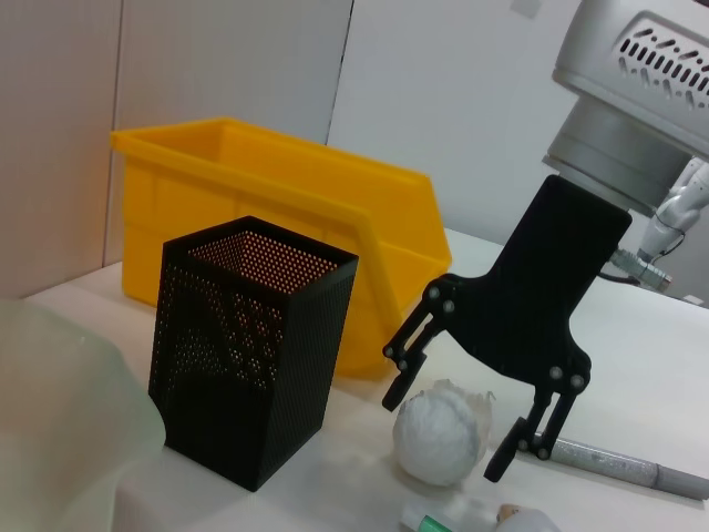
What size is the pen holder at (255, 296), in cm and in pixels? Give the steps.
Physical size ≈ 13.3 cm
Edges: (212, 470), (268, 222)
Size in the image = √((268 - 212)² + (470 - 222)²) = 254 px
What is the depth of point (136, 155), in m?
0.438
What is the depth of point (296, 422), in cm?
35.4
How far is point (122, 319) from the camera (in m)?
0.465
